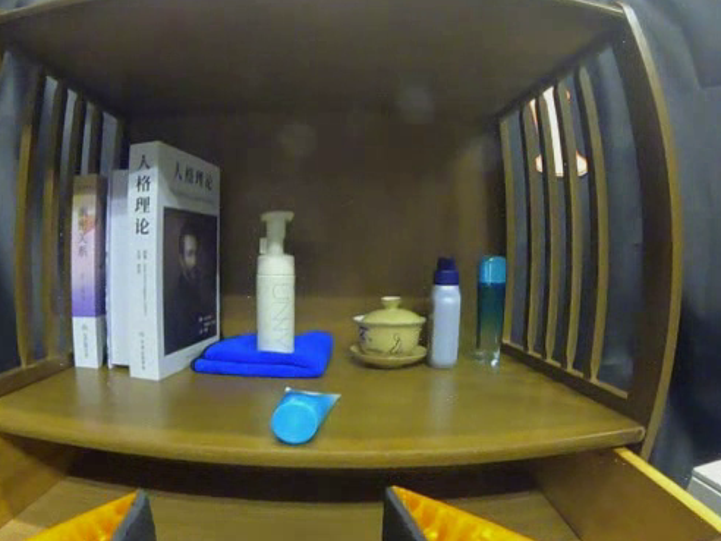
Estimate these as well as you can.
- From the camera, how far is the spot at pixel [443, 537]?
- 11.0 cm.
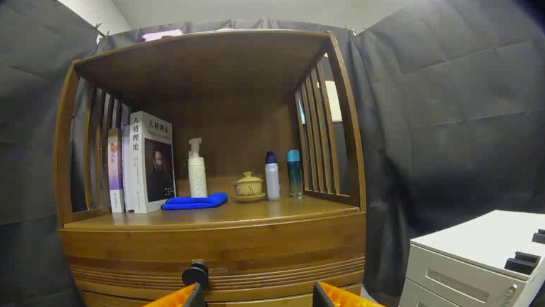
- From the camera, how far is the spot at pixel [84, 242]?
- 27.3 cm.
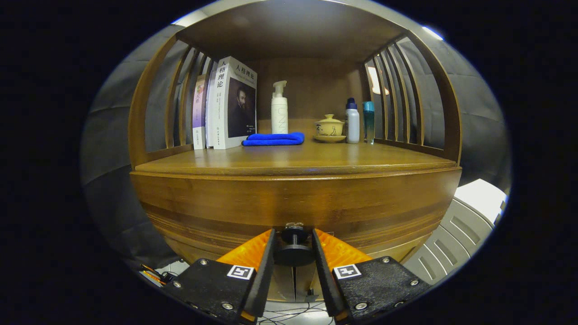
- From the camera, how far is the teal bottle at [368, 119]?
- 37.1 cm.
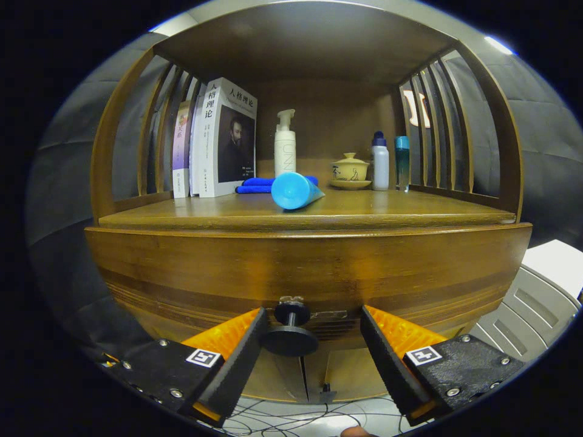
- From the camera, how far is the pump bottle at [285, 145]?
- 37.8 cm.
